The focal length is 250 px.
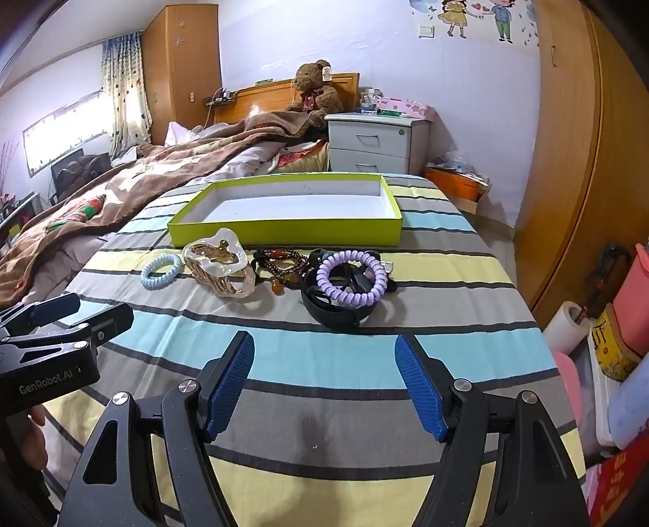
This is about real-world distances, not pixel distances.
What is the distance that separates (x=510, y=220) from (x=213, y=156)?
1.612 m

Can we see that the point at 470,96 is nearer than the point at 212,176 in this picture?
No

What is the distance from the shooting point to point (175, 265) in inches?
9.40

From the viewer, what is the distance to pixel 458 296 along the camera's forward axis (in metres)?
0.199

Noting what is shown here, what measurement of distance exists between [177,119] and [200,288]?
2.254m

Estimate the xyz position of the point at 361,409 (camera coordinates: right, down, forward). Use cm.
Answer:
(2.3, 8.2, 13.2)

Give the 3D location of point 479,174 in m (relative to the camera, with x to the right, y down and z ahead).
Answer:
(0.881, -0.555, 1.129)

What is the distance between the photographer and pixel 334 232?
0.839ft

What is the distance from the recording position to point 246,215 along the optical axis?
0.329 metres

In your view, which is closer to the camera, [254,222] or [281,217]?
[254,222]

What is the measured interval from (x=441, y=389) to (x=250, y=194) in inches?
15.24

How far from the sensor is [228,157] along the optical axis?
804 mm

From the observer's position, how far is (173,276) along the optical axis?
9.16 inches

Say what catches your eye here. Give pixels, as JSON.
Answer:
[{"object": "purple coil tie", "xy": [352, 278]}]

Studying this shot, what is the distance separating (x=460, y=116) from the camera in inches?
39.99

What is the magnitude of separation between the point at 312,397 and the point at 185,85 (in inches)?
98.44

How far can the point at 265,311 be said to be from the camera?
0.649 feet

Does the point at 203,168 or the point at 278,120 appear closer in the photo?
the point at 203,168
